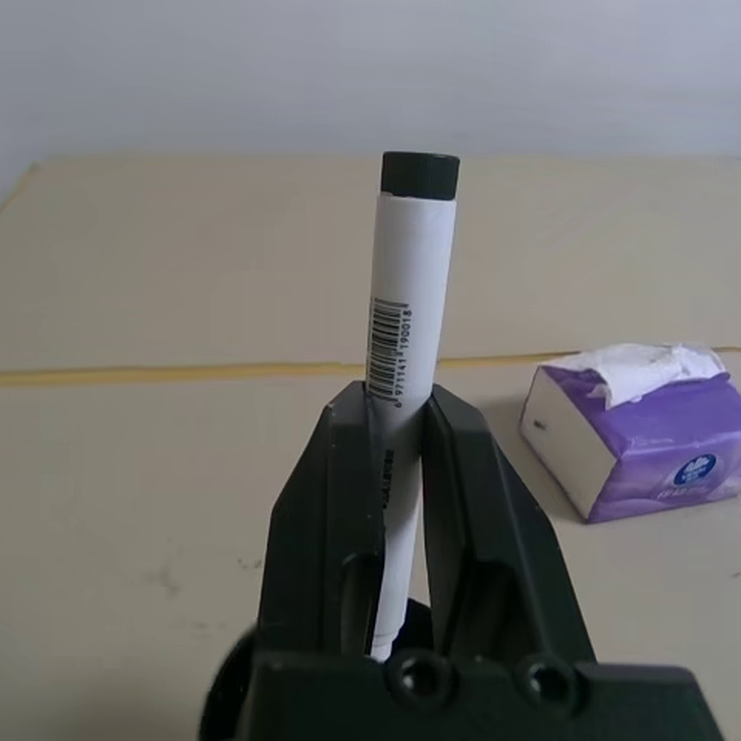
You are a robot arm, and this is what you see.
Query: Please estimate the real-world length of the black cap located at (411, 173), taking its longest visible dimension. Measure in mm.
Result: 14 millimetres
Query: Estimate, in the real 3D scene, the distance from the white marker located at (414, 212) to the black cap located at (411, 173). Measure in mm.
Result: 7 millimetres
